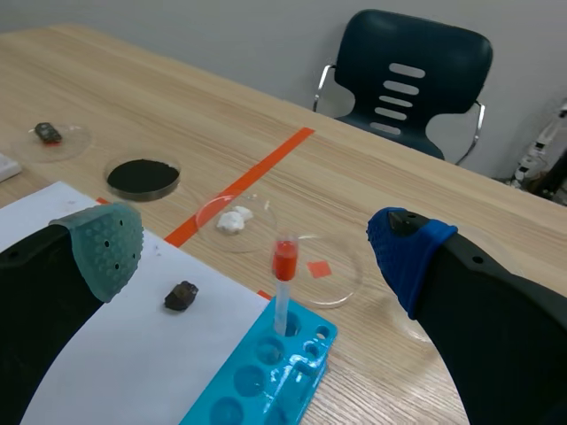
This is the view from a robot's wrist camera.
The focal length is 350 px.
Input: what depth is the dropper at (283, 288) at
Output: 19.0 cm.
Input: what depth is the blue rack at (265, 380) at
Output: 20.3 cm.
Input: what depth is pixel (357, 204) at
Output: 45.5 cm.
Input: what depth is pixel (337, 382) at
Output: 28.1 cm.
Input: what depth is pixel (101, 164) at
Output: 44.1 cm.
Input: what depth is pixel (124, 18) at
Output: 111.5 cm.
